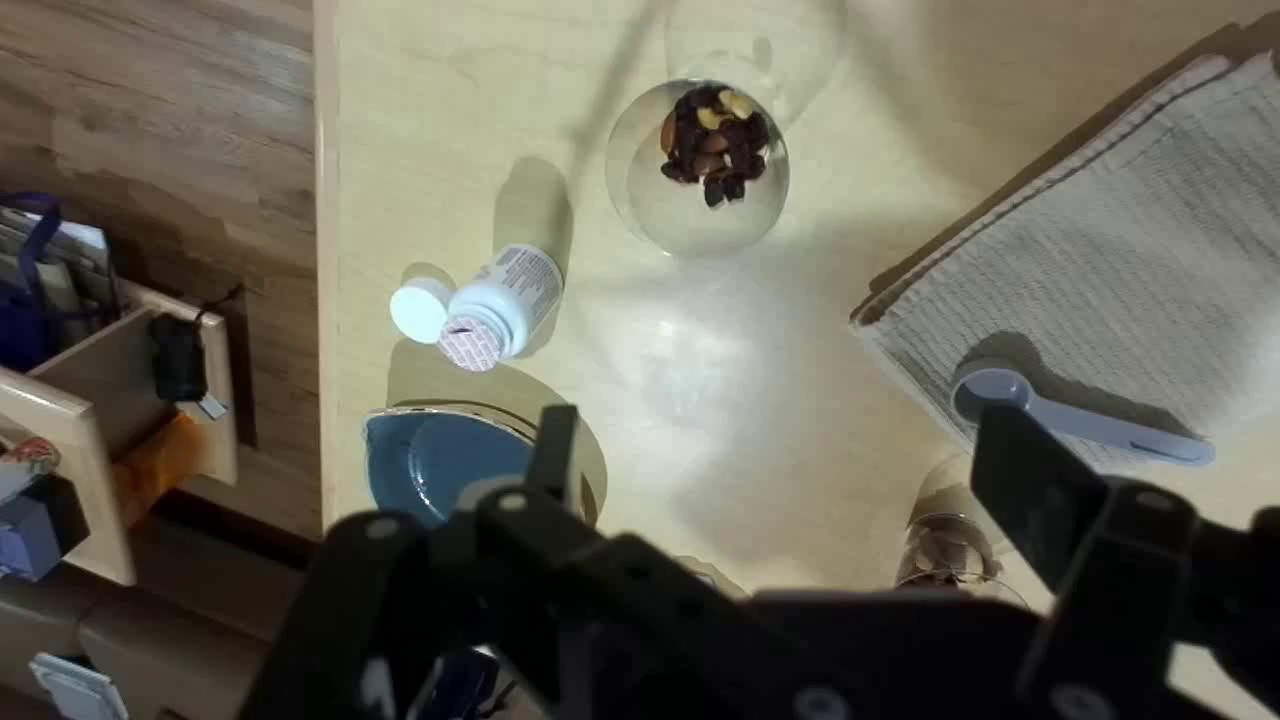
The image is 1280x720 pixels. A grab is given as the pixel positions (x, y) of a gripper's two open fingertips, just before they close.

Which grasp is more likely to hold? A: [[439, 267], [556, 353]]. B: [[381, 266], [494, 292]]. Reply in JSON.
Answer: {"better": "A", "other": "finger_hits_object"}

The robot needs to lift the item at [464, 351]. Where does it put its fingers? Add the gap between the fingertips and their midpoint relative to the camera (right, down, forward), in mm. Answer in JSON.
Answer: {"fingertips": [[449, 274], [542, 352]], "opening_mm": 69, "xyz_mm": [-86, -28, 428]}

